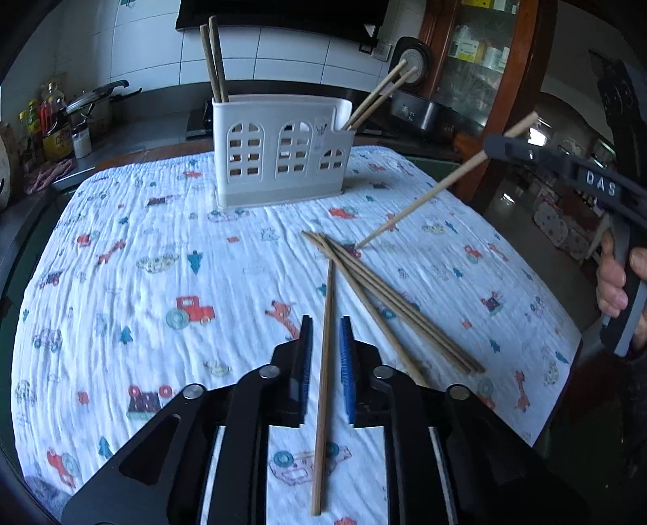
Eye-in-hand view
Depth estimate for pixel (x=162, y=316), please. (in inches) 7.2 in or so.
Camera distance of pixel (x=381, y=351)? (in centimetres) About 20.4 cm from the camera.
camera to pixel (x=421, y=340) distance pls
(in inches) I'd estimate 8.5 in.
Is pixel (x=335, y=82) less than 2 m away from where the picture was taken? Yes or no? Yes
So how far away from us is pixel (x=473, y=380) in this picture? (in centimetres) Close to 19.0 cm.
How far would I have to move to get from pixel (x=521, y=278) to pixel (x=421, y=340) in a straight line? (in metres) roughly 0.265 m
